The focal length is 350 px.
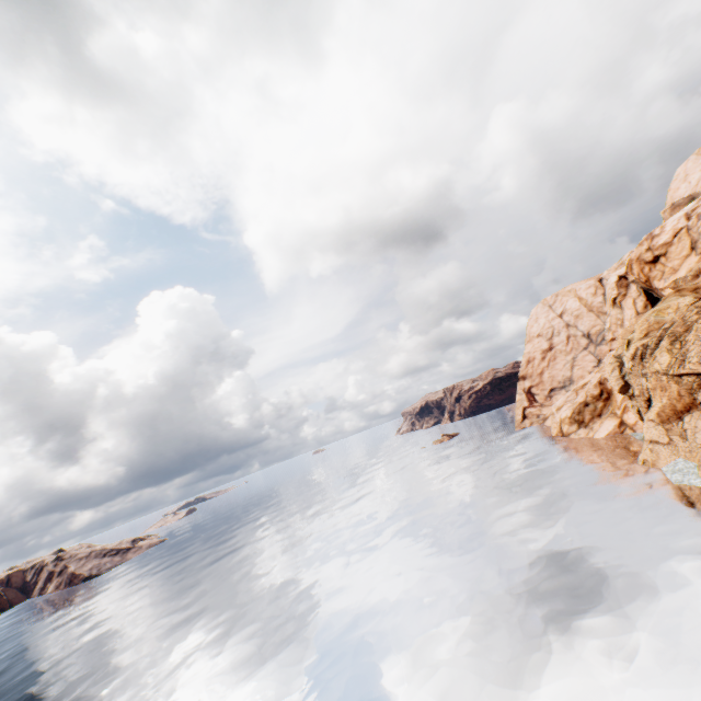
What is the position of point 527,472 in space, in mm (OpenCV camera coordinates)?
(24793, 17117, 49125)

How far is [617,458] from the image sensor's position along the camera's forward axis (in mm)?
42000

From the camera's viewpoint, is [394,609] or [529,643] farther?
[394,609]

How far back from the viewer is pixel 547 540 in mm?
29734

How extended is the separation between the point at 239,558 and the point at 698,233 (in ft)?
281

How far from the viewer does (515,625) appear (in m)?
21.5

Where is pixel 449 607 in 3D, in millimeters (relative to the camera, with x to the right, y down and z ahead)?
(7296, 18904, 25797)

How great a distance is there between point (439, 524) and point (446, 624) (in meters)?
19.2

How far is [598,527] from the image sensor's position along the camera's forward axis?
28828 mm

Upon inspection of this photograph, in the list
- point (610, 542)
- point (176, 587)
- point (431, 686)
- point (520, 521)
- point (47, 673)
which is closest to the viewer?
point (431, 686)

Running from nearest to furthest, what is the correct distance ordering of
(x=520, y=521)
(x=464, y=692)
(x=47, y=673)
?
(x=464, y=692)
(x=520, y=521)
(x=47, y=673)

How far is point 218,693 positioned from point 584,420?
59.1 metres

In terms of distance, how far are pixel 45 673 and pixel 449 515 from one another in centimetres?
5315

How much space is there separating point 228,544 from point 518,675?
73190mm

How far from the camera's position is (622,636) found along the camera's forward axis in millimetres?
18000

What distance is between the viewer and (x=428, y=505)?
51344 millimetres

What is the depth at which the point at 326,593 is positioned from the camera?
3562 cm

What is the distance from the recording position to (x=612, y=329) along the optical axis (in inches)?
2488

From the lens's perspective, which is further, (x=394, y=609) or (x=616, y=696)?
(x=394, y=609)

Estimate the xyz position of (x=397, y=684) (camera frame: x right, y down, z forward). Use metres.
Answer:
(2.72, 19.52, 20.52)

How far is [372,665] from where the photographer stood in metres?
22.8

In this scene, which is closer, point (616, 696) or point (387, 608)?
point (616, 696)

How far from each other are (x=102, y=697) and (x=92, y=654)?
15.7 meters
